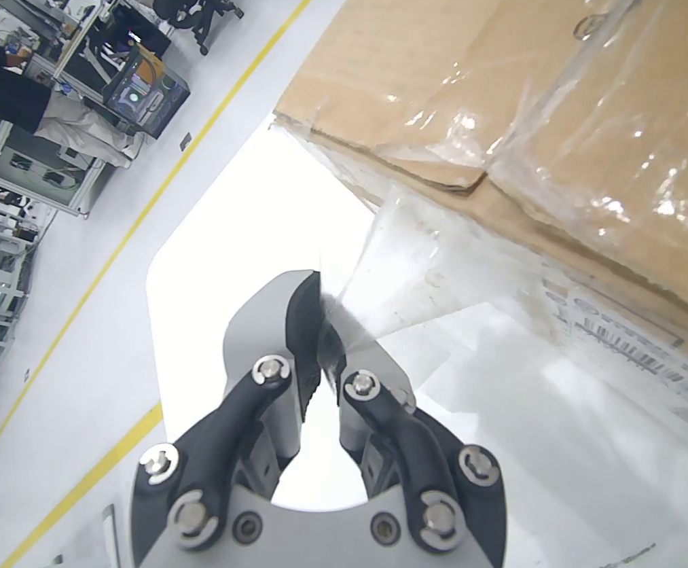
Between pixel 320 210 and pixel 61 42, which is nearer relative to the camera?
pixel 320 210

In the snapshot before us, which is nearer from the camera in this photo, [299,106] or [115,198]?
[299,106]

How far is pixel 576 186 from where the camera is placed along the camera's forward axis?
75mm

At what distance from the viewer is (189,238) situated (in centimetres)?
50.3

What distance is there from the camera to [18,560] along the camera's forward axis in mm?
1793

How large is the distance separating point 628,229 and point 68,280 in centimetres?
369.0

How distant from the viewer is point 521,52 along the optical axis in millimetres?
95

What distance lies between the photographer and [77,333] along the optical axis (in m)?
2.262

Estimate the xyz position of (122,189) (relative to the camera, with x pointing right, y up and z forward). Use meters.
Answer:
(-1.868, 0.801, 2.592)

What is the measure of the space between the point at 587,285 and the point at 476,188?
0.038 meters

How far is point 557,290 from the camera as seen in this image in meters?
0.100

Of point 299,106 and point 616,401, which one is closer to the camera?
point 299,106

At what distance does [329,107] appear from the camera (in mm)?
138

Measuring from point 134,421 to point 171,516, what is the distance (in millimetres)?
1893

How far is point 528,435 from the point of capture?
0.201m

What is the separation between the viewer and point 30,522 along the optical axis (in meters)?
1.832

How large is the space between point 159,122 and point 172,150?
16.54 inches

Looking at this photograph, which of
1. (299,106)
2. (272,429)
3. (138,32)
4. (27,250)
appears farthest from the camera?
(27,250)

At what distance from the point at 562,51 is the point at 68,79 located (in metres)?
3.347

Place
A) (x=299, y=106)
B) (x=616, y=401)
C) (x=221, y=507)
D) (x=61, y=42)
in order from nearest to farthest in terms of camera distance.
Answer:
(x=221, y=507) < (x=299, y=106) < (x=616, y=401) < (x=61, y=42)

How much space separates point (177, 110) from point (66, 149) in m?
1.089

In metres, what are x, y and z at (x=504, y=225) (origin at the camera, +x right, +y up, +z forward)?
(0.042, 0.016, 0.089)

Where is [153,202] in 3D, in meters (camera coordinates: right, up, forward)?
(-1.323, 0.567, 2.157)
